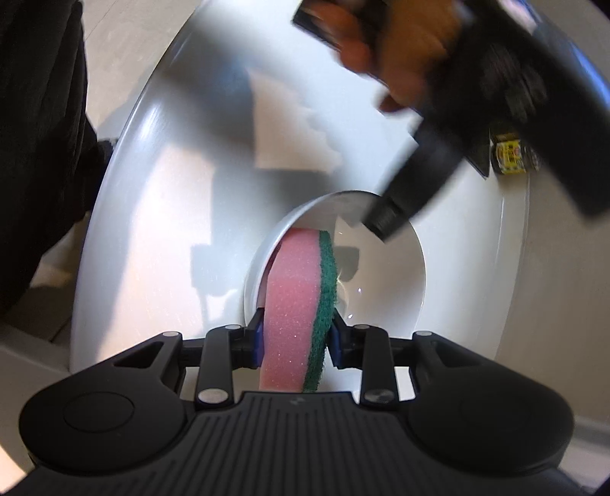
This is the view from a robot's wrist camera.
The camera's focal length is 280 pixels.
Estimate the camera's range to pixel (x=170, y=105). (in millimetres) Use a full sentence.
From the viewpoint of this photo, pixel (x=170, y=105) is 192 mm away.
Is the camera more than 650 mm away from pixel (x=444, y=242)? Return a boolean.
False
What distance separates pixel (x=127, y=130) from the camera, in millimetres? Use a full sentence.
Relative to the camera, pixel (x=127, y=130) sits at a depth of 180 mm.
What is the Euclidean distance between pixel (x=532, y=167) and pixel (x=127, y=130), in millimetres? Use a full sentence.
The segment joining pixel (x=532, y=167) and pixel (x=127, y=130) has a length of 562 mm.
